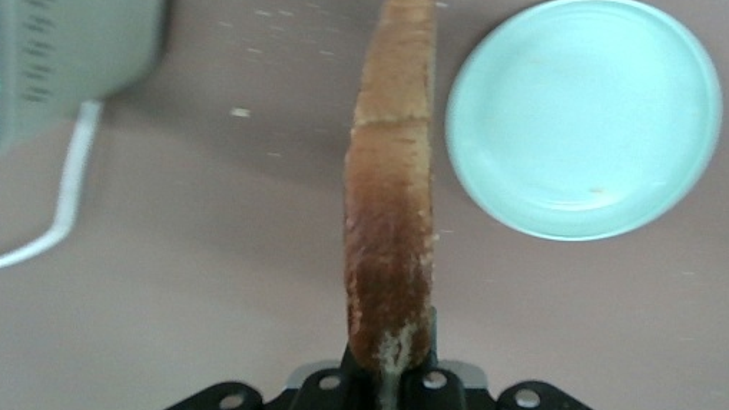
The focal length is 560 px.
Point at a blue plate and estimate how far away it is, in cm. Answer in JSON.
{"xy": [586, 103], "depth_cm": 42.9}
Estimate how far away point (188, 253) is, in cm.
50.7
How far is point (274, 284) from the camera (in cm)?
51.7
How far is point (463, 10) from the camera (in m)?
0.41
